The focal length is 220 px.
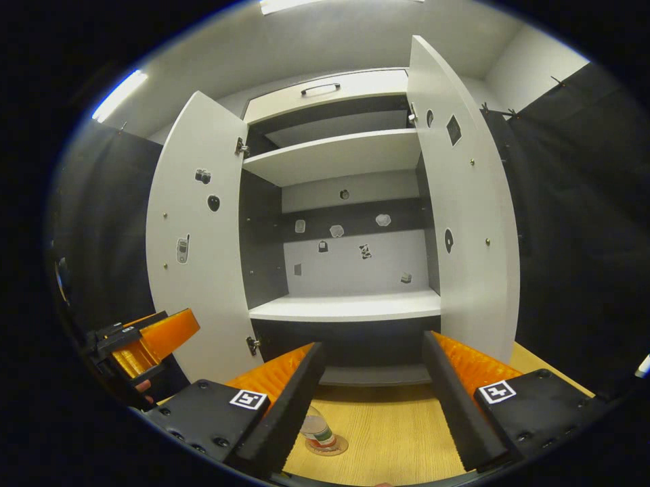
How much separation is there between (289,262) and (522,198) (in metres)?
1.113

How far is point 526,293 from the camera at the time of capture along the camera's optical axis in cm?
65.3

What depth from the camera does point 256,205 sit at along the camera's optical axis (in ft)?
2.094

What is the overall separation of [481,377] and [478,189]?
0.217 metres

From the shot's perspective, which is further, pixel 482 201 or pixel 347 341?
pixel 347 341

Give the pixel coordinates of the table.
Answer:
(392, 439)

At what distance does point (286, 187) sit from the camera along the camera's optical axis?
2.651ft

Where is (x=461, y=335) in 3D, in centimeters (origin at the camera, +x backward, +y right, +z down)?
(-26.6, 21.1, 16.9)

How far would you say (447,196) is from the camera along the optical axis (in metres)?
0.305

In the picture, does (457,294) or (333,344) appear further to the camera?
(333,344)

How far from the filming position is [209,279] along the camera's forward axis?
0.416m

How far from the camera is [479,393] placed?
0.163 ft

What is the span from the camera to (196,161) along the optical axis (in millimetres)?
373

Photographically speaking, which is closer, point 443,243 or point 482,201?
point 482,201

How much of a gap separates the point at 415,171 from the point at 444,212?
0.440 metres

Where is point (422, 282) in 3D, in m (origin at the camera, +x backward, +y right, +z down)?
(-0.691, 0.336, 0.156)

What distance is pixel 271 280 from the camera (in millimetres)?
692

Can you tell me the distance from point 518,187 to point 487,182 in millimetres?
958
